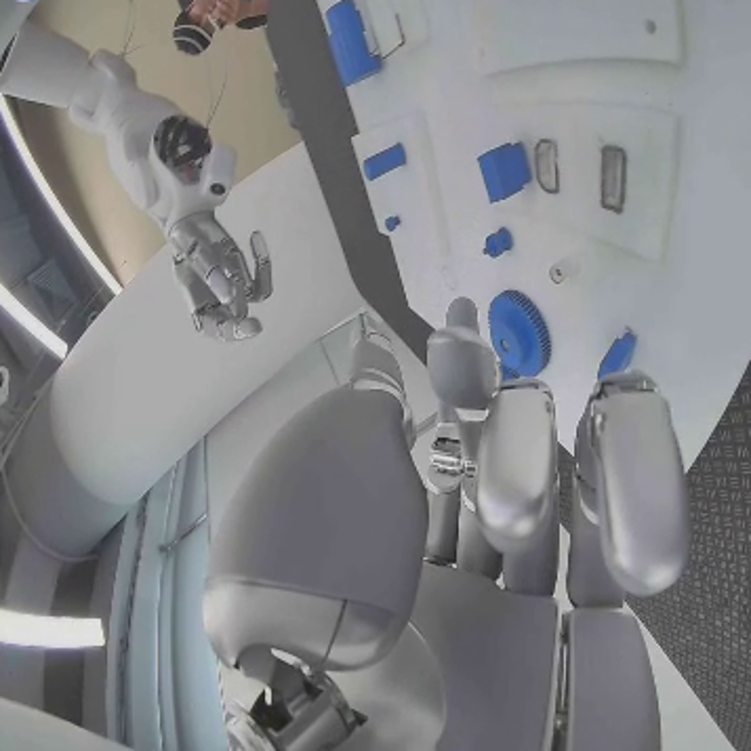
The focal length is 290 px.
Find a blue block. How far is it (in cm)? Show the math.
Position in the image: (508, 167)
Edges: (499, 148), (514, 194)
Size in pixels = √((514 − 499)² + (194 − 148)²) = 48 px
True size ≈ 2.1 cm
Depth = focal length × true size ÷ size in pixels = 290 × 2.1 ÷ 48 = 12.7 cm
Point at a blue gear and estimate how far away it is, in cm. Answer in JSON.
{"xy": [520, 339], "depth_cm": 19.9}
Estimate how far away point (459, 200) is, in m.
0.204
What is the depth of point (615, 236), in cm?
10.2
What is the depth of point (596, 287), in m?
0.134
